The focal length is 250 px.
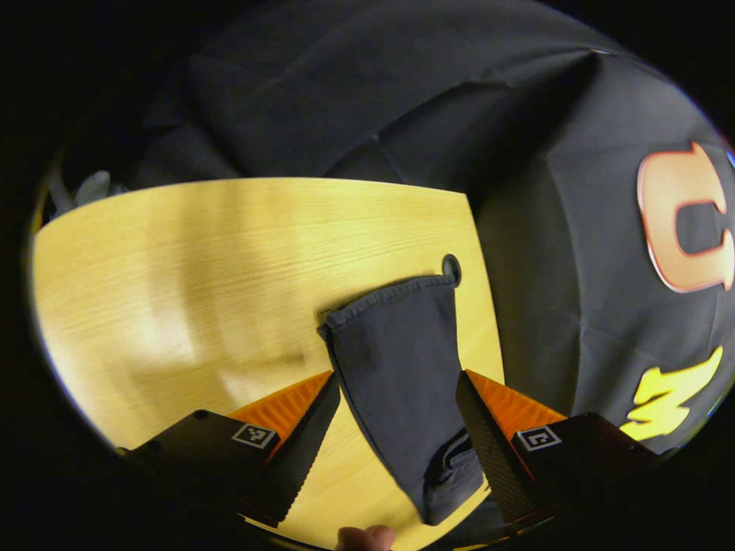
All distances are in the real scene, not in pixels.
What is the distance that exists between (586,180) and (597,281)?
0.203m

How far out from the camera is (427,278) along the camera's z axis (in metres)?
0.288

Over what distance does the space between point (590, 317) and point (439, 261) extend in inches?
12.31

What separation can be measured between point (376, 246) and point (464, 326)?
220 millimetres

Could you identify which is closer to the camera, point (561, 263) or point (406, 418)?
point (406, 418)

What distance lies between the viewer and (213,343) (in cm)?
14.6

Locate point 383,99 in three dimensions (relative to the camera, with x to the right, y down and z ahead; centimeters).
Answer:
(1.3, -39.6, 36.5)

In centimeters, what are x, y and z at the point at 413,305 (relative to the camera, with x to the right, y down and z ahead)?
(5.1, 3.9, 26.8)

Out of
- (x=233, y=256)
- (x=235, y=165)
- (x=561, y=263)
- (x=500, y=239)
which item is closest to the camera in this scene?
(x=233, y=256)

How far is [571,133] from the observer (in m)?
0.239

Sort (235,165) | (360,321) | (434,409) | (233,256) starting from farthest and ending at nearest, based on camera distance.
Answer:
(235,165) → (434,409) → (360,321) → (233,256)

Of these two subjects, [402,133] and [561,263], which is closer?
[561,263]

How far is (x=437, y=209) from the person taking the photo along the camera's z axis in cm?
36.9

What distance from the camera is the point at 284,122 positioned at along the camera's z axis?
0.433 meters

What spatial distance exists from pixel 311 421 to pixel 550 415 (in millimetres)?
110

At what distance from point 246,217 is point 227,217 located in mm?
17

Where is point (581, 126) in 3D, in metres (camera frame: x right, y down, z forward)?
(0.347, -0.303, 0.216)

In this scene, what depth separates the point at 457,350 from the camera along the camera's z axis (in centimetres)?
31.7

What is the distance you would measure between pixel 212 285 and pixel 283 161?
1.801 feet

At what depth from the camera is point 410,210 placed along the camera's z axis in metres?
0.320

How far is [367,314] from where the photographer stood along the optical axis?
222 mm

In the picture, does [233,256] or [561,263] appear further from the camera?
[561,263]

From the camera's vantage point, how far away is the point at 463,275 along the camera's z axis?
38.9 cm
